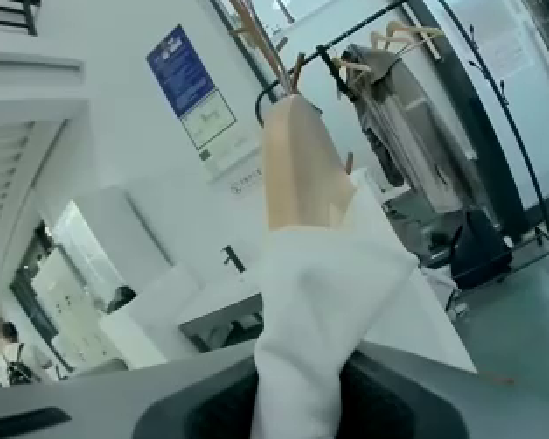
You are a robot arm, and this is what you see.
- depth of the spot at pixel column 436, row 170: 982 millimetres.
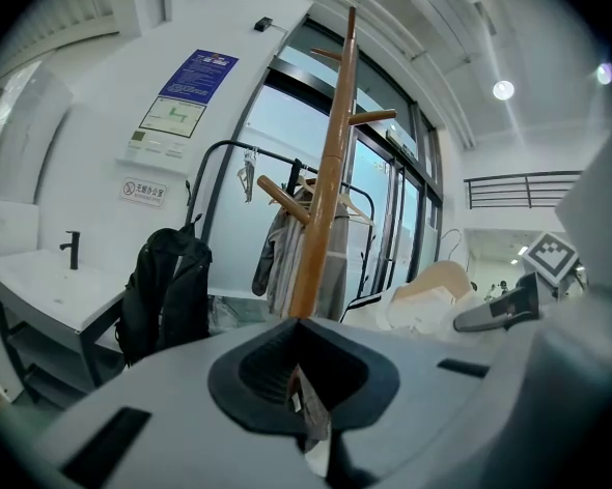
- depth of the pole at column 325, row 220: 192 millimetres.
